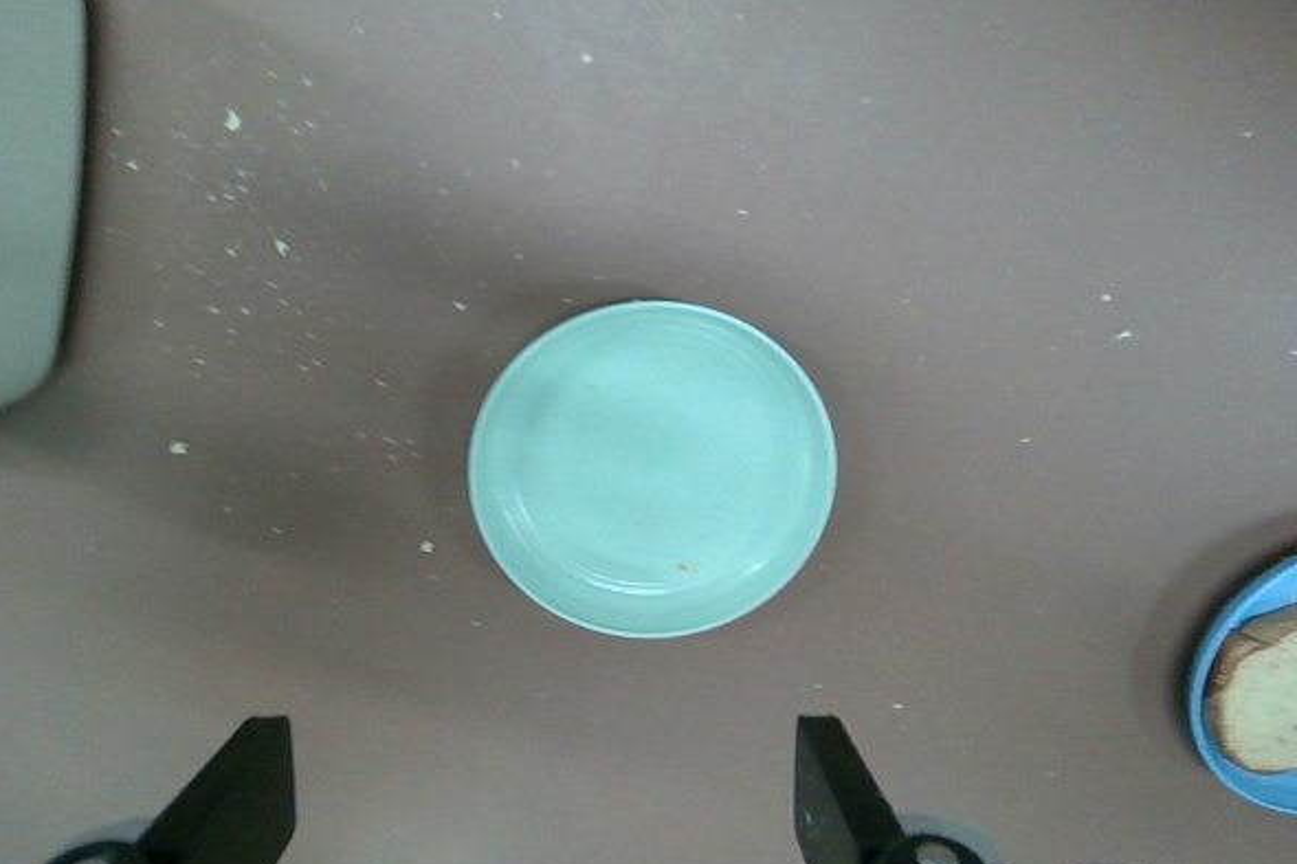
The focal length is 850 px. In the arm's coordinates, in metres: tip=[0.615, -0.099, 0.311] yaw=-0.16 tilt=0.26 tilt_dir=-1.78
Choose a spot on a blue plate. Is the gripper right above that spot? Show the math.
Blue plate: at (653, 469)
Where the gripper would land: (586, 330)
Error right in the picture: about 0.036 m
Error up in the picture: about -0.083 m
Picture right, in the arm's axes = (cos(yaw), sin(yaw)) = (cos(-0.16), sin(-0.16)) = (0.987, -0.159)
Picture up, in the arm's axes = (-sin(yaw), cos(yaw)) = (0.159, 0.987)
Move = error right * picture right + error up * picture up = 0.036 * (0.987, -0.159) + (-0.083) * (0.159, 0.987) = (0.022, -0.088) m
New position = tip + move = (0.615, -0.099) + (0.022, -0.088) = (0.637, -0.187) m
Length of the move = sqrt(0.022^2 + (-0.088)^2) = 0.091 m
Lined up (within 0.02 m)? 0.091 >= 0.02, so no
